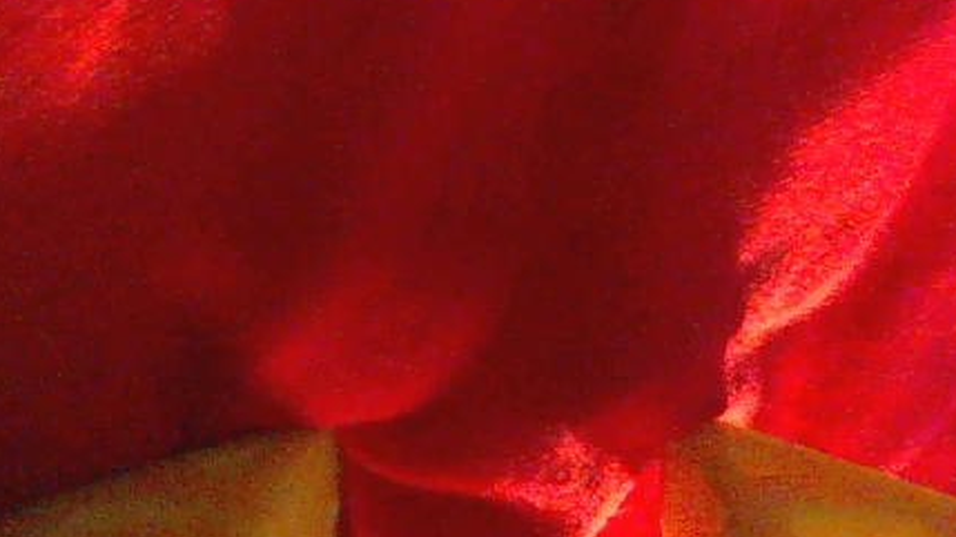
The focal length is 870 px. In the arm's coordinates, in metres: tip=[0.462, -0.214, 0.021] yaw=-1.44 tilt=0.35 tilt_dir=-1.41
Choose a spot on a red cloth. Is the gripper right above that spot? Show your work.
Red cloth: at (433, 34)
Where the gripper would land: (497, 462)
Error right in the image ≈ -0.005 m
Error up in the image ≈ 0.048 m
Image right, in the arm's axes = (cos(yaw), sin(yaw)) = (cos(-1.44), sin(-1.44)) = (0.130, -0.991)
Image up, in the arm's axes = (-sin(yaw), cos(yaw)) = (0.991, 0.130)
Move = error right · image right + error up · image up = -0.005 · (0.130, -0.991) + 0.048 · (0.991, 0.130) = (0.047, 0.011) m
Goal = tip + move = (0.462, -0.214) + (0.047, 0.011) = (0.509, -0.203) m
Distance to move = √(0.047² + 0.011²) = 0.048 m
Lined up (within 0.02 m)? 0.048 ≥ 0.02, so no
